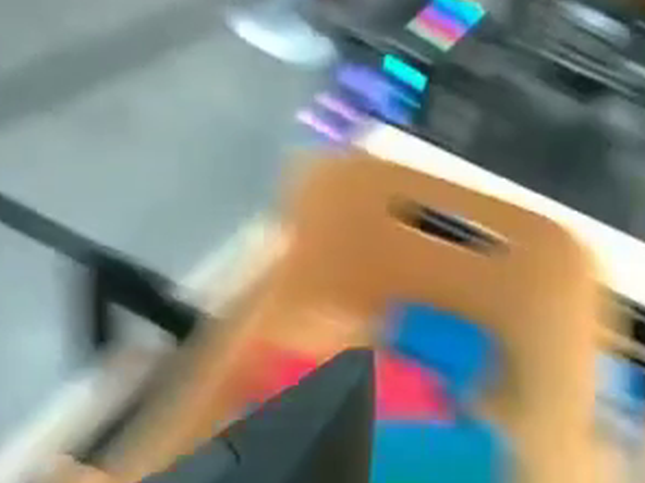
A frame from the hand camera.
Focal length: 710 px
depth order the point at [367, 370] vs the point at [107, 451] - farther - The point at [107, 451].
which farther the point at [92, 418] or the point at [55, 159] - The point at [55, 159].
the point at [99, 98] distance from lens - 2.239 m.
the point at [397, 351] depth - 0.414 m.
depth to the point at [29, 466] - 0.364 m.
